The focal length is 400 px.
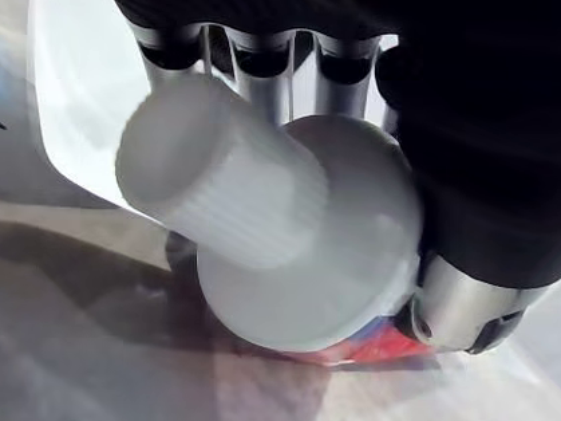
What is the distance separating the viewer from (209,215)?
68 millimetres

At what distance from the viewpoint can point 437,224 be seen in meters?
0.079

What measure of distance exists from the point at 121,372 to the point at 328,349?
0.056 meters

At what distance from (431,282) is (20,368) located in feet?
0.319

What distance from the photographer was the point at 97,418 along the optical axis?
3.84 inches

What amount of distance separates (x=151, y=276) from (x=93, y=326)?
0.072ft

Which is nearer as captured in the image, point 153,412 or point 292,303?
point 292,303

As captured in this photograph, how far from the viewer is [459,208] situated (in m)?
0.070

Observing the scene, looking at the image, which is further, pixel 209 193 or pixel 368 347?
pixel 368 347

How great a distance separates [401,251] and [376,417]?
98mm

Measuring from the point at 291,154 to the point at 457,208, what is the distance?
1.22 inches

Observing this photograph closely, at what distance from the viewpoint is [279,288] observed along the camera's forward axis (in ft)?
0.267

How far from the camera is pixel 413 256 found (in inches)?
3.15

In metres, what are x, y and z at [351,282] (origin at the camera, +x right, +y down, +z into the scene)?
(0.014, 0.014, 0.078)

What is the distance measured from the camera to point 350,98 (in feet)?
0.457

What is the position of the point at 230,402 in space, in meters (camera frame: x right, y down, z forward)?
(-0.015, 0.057, 0.118)

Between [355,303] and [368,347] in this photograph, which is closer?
[355,303]

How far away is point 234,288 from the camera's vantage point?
86 millimetres

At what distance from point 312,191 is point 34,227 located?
0.294 ft

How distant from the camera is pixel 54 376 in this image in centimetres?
10.0

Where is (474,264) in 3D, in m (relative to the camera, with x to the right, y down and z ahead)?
(0.038, 0.011, 0.076)
